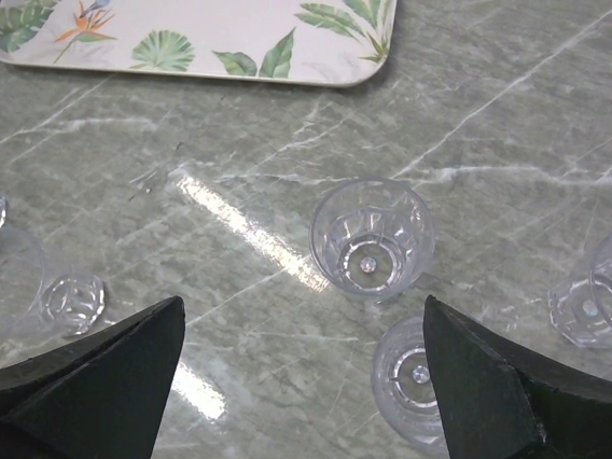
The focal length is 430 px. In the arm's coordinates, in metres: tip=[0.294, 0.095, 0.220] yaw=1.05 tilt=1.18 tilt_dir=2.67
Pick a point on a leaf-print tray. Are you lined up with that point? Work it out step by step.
Leaf-print tray: pixel (323, 42)
Spot straight below the gripper: (341, 353)
Gap right in the picture ≈ -0.014 m
Gap up in the picture ≈ 0.309 m
Picture right, in the arm's axes = (cos(yaw), sin(yaw)) = (cos(1.05), sin(1.05)) = (0.498, 0.867)
Picture up, in the arm's axes = (-sin(yaw), cos(yaw)) = (-0.867, 0.498)
Move = gap right × picture right + gap up × picture up = -0.014 × (0.498, 0.867) + 0.309 × (-0.867, 0.498) = (-0.275, 0.142) m
New position = tip + move = (0.294, 0.095) + (-0.275, 0.142) = (0.019, 0.237) m
Length of the move = √((-0.275)² + 0.142²) = 0.309 m
Lined up (within 0.02 m)? 0.309 ≥ 0.02, so no
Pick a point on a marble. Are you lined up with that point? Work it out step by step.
Marble: pixel (508, 107)
Spot straight below the gripper: (341, 353)
Gap right in the picture ≈ 0.160 m
Gap up in the picture ≈ 0.224 m
Picture right, in the arm's axes = (cos(yaw), sin(yaw)) = (cos(1.05), sin(1.05)) = (0.498, 0.867)
Picture up, in the arm's axes = (-sin(yaw), cos(yaw)) = (-0.867, 0.498)
Move = gap right × picture right + gap up × picture up = 0.160 × (0.498, 0.867) + 0.224 × (-0.867, 0.498) = (-0.115, 0.250) m
New position = tip + move = (0.294, 0.095) + (-0.115, 0.250) = (0.179, 0.345) m
Length of the move = √((-0.115)² + 0.250²) = 0.275 m
Lined up (within 0.02 m)? 0.275 ≥ 0.02, so no
